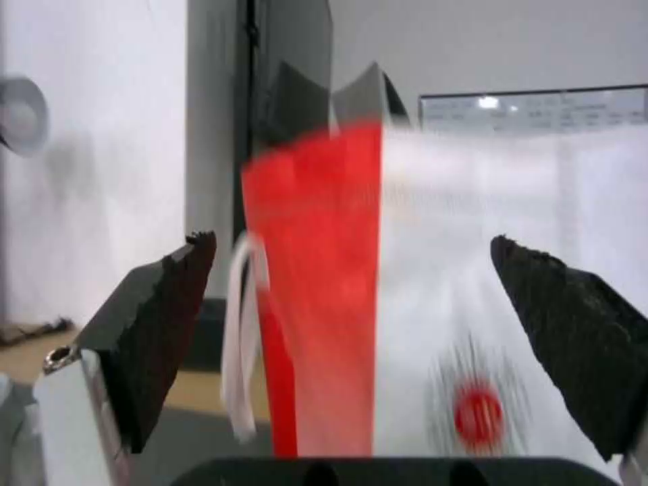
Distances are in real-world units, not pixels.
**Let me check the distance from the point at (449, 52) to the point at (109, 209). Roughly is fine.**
About 243 cm

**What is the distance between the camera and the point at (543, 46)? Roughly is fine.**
About 235 cm

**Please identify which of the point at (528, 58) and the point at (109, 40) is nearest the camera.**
The point at (109, 40)

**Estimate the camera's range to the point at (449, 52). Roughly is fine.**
About 247 cm

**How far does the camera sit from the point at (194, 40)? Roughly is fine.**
About 81 cm

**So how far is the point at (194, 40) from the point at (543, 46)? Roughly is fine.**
About 252 cm

